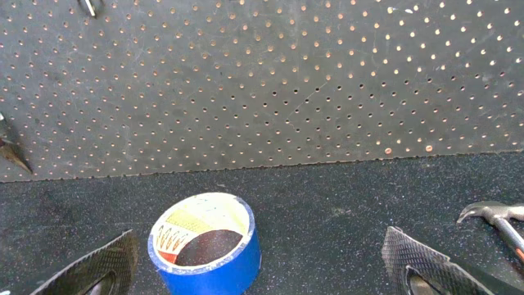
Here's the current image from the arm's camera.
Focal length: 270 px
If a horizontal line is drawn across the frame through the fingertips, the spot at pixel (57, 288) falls below it.
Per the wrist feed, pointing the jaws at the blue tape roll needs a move down.
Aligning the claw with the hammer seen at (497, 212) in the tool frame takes 220mm right and 97mm down.
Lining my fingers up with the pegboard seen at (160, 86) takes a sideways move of 128mm left.
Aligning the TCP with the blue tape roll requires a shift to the left.
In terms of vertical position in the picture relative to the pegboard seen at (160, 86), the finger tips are further down.
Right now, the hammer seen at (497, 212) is 270mm from the gripper tips.
